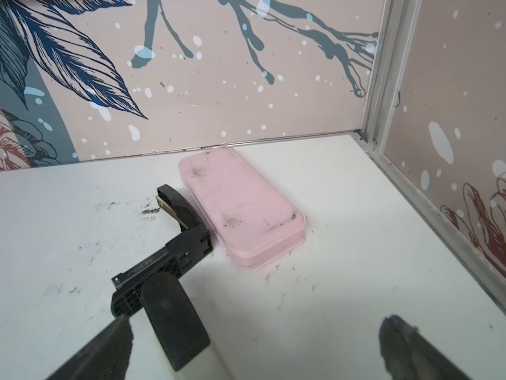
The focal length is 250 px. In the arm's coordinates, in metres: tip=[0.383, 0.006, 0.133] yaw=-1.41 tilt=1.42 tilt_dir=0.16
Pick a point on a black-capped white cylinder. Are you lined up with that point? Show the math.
Black-capped white cylinder: at (171, 321)
Where the gripper would land, going straight down: below the image
Gap right in the image ~ -0.056 m
Gap up in the image ~ 0.040 m
Image right, in the arm's axes = (cos(yaw), sin(yaw)) = (cos(-1.41), sin(-1.41)) = (0.160, -0.987)
Image up, in the arm's axes = (-sin(yaw), cos(yaw)) = (0.987, 0.160)
Move = gap right * image right + gap up * image up = -0.056 * (0.160, -0.987) + 0.040 * (0.987, 0.160) = (0.031, 0.062) m
Target = tip + move = (0.383, 0.006) + (0.031, 0.062) = (0.414, 0.068) m
Distance to move = sqrt(0.031**2 + 0.062**2) = 0.069 m
Lined up (within 0.02 m)? 0.069 >= 0.02, so no
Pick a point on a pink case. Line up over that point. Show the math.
Pink case: at (241, 203)
Where the gripper would land, going straight down: below the image
Gap right in the image ~ -0.018 m
Gap up in the image ~ 0.179 m
Image right, in the arm's axes = (cos(yaw), sin(yaw)) = (cos(-1.41), sin(-1.41)) = (0.160, -0.987)
Image up, in the arm's axes = (-sin(yaw), cos(yaw)) = (0.987, 0.160)
Move = gap right * image right + gap up * image up = -0.018 * (0.160, -0.987) + 0.179 * (0.987, 0.160) = (0.174, 0.046) m
Target = tip + move = (0.383, 0.006) + (0.174, 0.046) = (0.557, 0.052) m
Distance to move = sqrt(0.174**2 + 0.046**2) = 0.180 m
Lined up to begin with (within 0.02 m)? 0.180 >= 0.02, so no
